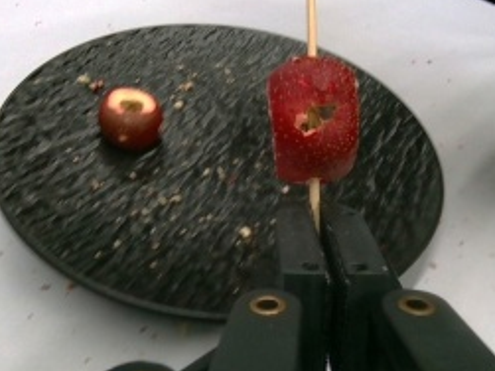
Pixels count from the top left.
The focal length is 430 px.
object width the small whole red fruit (cm): 2.8
distance from camera to the small whole red fruit (cm): 19.4
spatial distance the small whole red fruit at (x=129, y=117) to the plate at (x=148, y=243) (cm): 6.5
